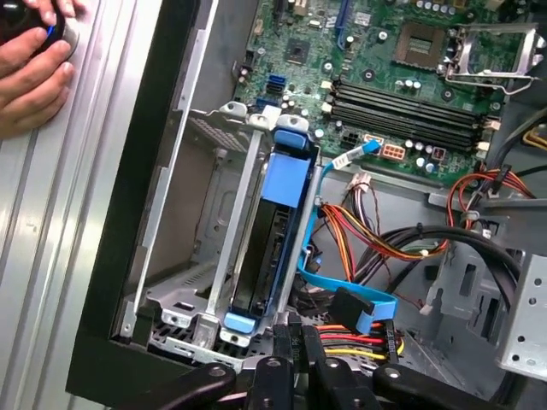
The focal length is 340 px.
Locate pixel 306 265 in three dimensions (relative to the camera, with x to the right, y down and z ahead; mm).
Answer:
(30, 51, 309)

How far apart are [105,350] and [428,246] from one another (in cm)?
25.7

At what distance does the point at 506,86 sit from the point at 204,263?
0.317 metres

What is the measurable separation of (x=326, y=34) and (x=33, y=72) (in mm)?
289

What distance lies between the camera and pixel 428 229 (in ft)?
0.885

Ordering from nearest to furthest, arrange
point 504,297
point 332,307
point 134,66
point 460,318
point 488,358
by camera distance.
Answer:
point 332,307, point 504,297, point 488,358, point 460,318, point 134,66

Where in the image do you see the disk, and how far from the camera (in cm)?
[280, 184], 18.5 cm

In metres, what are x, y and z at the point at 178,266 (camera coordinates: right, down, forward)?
(-0.084, 0.050, 0.299)

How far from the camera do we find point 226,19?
10.53 inches

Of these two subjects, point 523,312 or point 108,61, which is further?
point 108,61

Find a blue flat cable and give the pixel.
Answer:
(335, 284)

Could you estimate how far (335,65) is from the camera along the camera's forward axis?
12.63 inches

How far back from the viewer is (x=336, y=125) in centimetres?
31.1

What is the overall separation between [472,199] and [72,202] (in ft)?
1.316

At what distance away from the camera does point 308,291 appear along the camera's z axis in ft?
0.892

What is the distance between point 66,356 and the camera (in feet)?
1.205

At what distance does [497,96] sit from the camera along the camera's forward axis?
0.305 meters

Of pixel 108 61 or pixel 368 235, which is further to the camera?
pixel 108 61

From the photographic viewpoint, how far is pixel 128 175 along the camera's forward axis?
0.580 ft
